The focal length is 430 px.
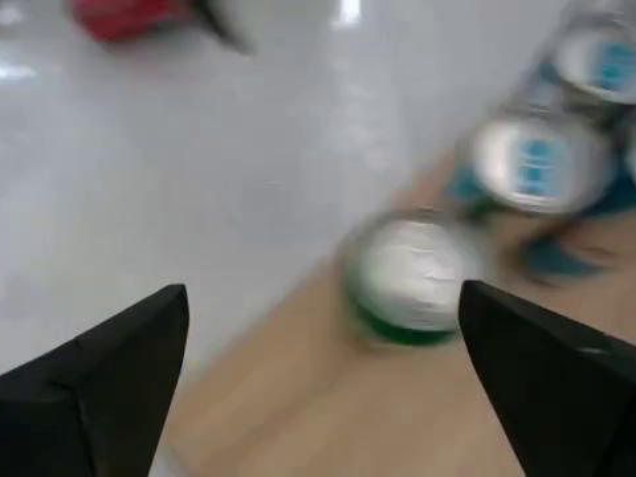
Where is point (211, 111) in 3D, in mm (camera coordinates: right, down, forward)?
(-103, -122, 410)

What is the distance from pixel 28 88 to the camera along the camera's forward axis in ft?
1.391

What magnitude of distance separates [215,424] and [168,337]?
0.731 feet

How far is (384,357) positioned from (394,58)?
11.26 inches

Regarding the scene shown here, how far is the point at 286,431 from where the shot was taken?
279 mm

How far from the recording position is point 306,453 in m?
0.275

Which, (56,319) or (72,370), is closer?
(72,370)

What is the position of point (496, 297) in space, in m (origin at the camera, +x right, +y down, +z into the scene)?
(0.041, 0.014, 0.102)

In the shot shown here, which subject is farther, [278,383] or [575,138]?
[278,383]

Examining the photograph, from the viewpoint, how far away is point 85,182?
389 millimetres

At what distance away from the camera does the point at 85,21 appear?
41.2 centimetres

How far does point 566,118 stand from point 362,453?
0.220m

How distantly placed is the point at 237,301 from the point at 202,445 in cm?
11.4

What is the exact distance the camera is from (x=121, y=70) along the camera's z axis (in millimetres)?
428

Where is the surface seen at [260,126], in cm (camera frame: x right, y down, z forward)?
(-5.5, -10.5, 40.3)

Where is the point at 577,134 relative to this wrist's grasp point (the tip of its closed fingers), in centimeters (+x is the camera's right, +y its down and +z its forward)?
(10.9, -6.3, 8.3)

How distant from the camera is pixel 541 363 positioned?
84 millimetres

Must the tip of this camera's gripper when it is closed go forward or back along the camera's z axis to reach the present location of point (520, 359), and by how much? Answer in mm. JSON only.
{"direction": "back", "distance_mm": 20}

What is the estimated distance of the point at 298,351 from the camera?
295mm

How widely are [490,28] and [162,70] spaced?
32.8 cm

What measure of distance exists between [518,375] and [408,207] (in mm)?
249

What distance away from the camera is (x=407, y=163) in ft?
1.275

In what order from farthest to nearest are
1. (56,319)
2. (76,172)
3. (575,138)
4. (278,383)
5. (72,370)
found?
(76,172), (56,319), (278,383), (575,138), (72,370)

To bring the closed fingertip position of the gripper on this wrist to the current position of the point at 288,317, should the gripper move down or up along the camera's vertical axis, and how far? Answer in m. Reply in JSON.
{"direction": "down", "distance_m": 0.037}

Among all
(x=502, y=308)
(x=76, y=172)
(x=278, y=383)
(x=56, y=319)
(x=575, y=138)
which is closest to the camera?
(x=502, y=308)

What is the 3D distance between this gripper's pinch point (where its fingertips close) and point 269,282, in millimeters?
252

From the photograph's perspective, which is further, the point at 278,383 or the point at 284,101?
the point at 284,101
